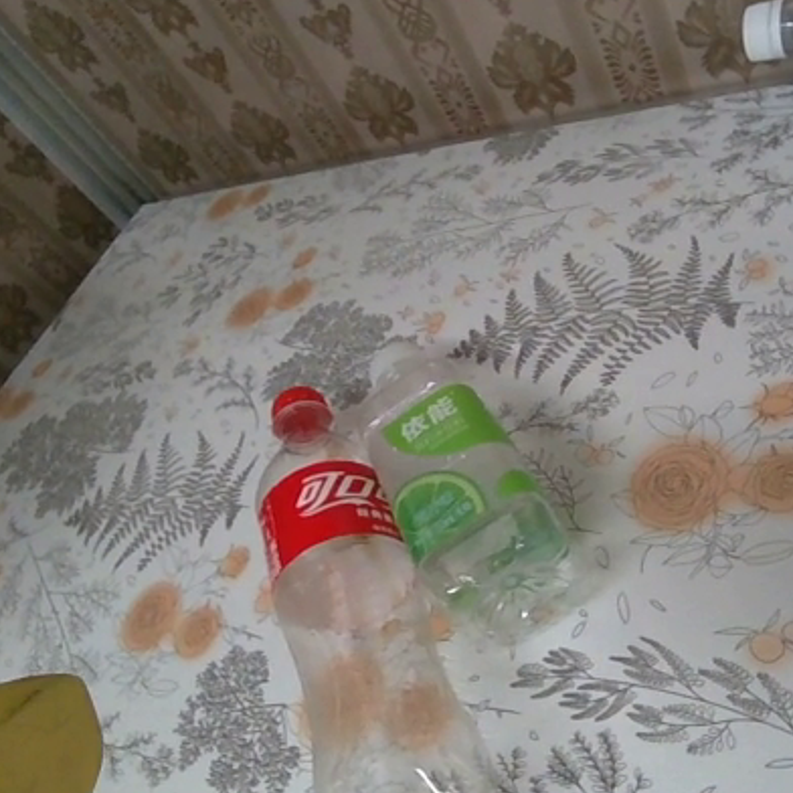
1. Tell me if the green lime label at <448, 421> is wider than 21 mm. Yes or no?
yes
2. What depth does the camera see the green lime label at <448, 421> at?
Maybe 331 mm.
